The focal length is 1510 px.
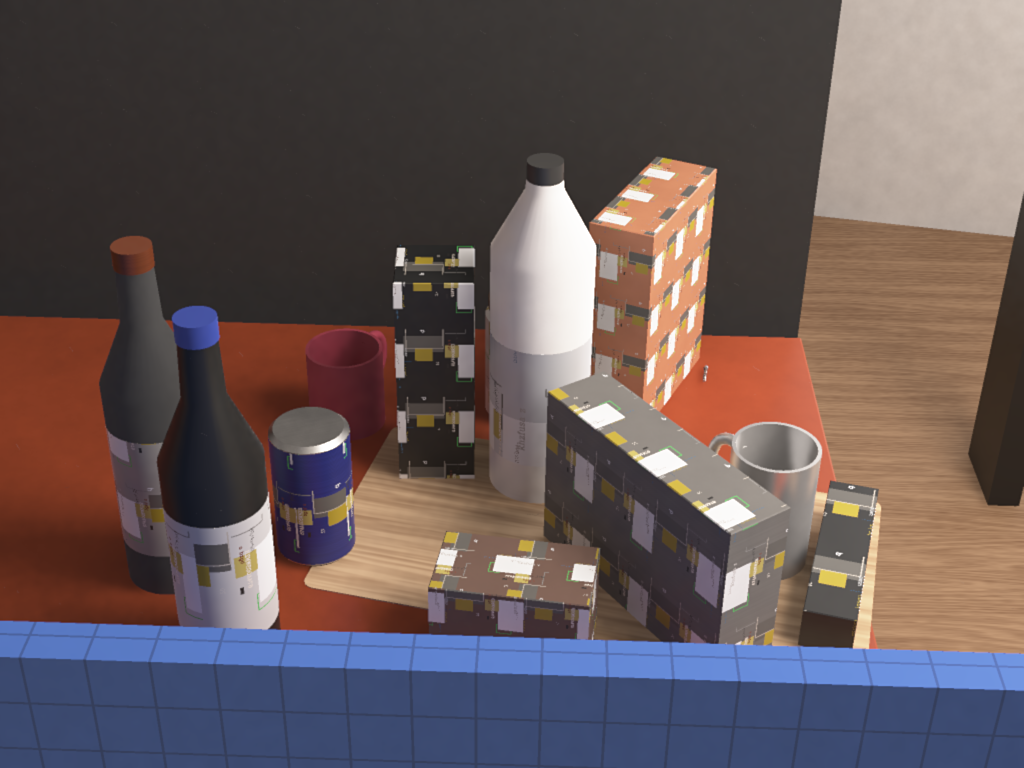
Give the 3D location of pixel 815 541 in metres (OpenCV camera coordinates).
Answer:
(0.262, 0.136, 1.305)

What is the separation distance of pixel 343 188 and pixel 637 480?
59.8cm

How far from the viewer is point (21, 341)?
1573mm

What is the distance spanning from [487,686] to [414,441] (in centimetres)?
79.1

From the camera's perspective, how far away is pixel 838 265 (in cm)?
362.9

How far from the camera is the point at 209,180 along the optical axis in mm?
1605

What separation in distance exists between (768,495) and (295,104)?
70.9 cm

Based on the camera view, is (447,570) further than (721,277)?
No

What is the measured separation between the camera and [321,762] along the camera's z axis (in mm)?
593

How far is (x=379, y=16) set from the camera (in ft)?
4.928

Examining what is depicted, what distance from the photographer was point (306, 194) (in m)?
1.610

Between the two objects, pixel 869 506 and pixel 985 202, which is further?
pixel 985 202

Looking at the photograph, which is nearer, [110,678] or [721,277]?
[110,678]

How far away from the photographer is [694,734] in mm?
578

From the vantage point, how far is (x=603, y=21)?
149.7 centimetres

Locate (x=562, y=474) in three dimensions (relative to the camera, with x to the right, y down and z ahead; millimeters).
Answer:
(42, 75, 1247)

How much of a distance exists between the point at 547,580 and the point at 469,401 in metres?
0.242
